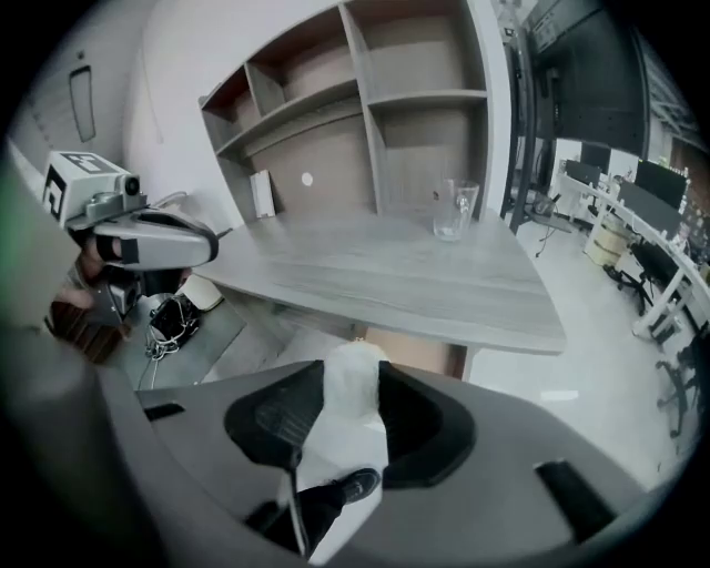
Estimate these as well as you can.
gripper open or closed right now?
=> Looks closed on something whitish
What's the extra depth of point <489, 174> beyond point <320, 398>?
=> Around 6.7 inches, I think.
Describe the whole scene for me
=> A wrist-style fisheye view looks over a grey wood desk with built-in shelves against a white wall, with a clear glass mug near the right side of the desk. Another gripper-like device with a marker-covered box on it is at the left, held by a hand. On the right, the room opens onto a pale floor with a row of desks, monitors and office chairs.
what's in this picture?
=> A fisheye gripper-camera view of a grey wood desk with shelves and a clear glass mug on it, in an office-like room with a second handheld device on the left.
